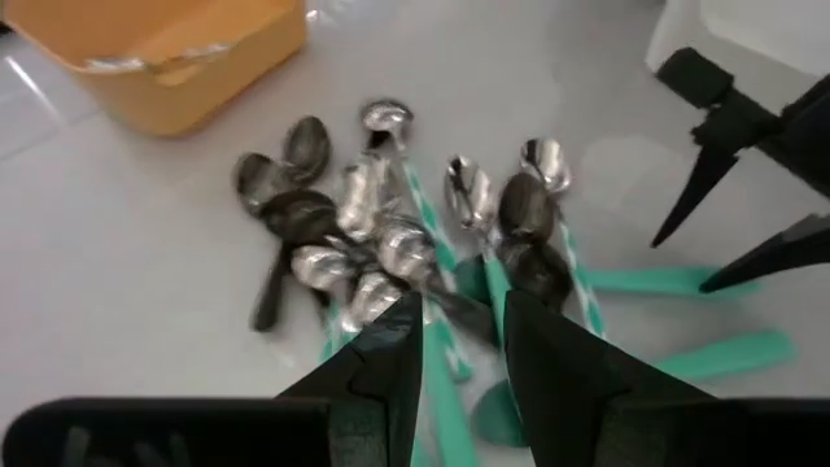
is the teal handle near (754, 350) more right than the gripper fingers Yes.
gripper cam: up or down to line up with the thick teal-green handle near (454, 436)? Down.
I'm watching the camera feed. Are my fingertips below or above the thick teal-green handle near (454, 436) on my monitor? Above.
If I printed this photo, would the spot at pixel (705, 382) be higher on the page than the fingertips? No.
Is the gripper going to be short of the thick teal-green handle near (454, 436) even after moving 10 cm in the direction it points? No.
